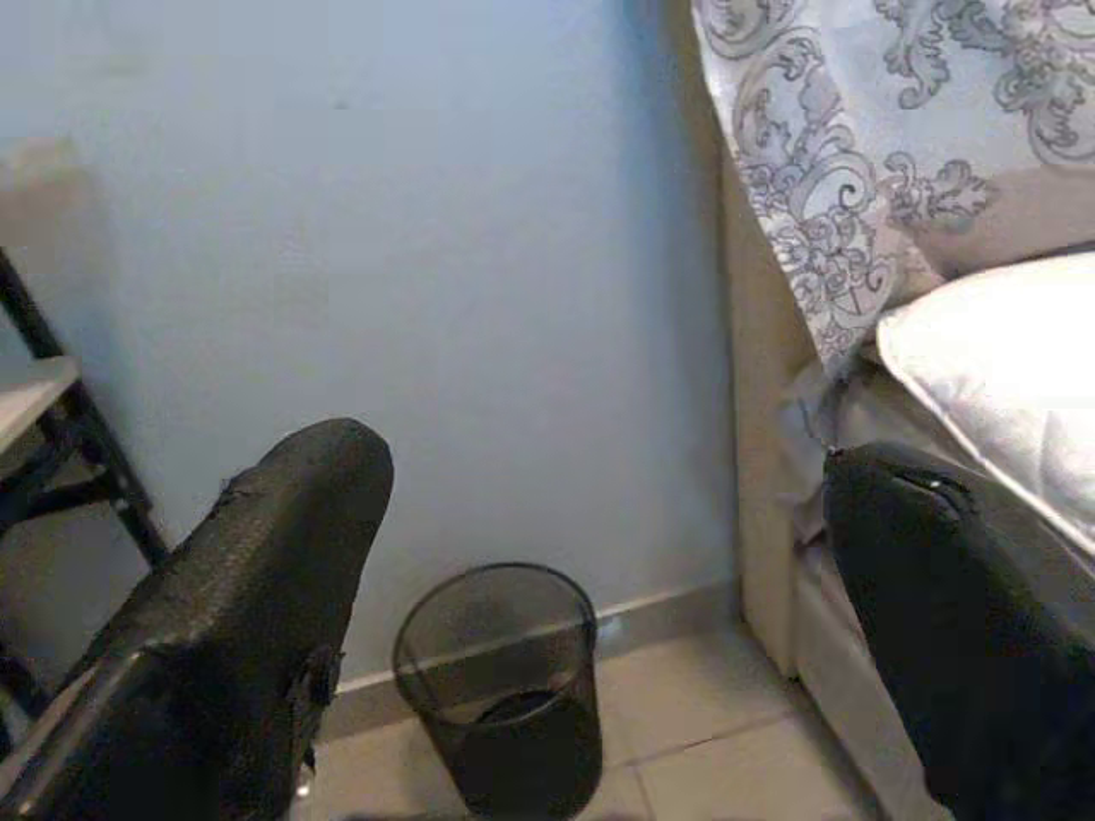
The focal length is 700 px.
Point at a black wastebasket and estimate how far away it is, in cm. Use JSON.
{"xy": [491, 659], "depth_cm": 97.4}
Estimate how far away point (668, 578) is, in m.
0.986
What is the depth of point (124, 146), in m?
0.651
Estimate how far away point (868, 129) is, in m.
0.620
